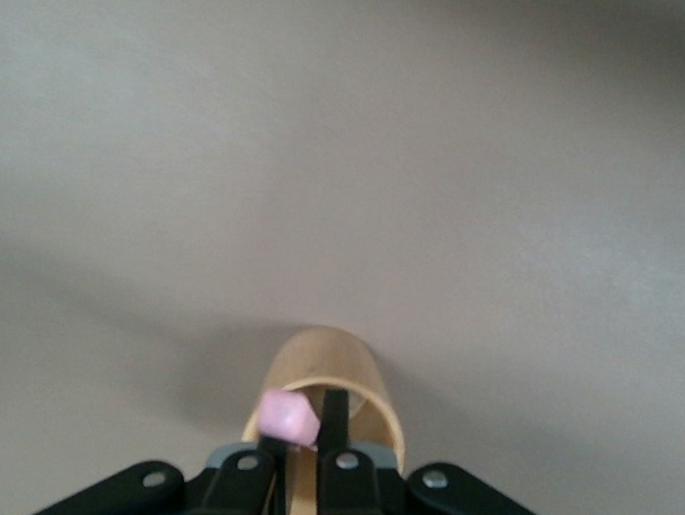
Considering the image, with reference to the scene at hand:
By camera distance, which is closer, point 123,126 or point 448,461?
point 123,126

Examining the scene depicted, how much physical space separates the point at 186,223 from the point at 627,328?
0.341 m

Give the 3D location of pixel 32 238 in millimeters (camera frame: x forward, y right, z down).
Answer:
(384, -226, -14)

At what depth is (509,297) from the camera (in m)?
0.397

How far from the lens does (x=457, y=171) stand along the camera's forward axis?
0.388 meters

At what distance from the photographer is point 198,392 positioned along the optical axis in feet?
1.301

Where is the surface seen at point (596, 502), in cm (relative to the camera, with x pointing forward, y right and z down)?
(41.2, 19.7, 18.9)

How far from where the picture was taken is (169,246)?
387 millimetres

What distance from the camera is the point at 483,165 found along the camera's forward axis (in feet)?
1.274

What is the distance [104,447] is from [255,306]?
0.504 ft

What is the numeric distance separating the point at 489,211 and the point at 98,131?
292mm

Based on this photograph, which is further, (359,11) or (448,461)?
(448,461)

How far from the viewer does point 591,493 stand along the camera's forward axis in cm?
41.1

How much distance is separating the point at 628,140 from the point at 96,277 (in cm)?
40.9

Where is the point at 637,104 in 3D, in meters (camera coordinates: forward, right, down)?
(0.388, 0.223, -0.115)

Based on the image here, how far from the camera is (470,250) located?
0.393 m

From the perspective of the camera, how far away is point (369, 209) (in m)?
0.389

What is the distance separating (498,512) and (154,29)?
1.258ft

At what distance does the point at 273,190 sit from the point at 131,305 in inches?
5.26

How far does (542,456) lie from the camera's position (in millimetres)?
408
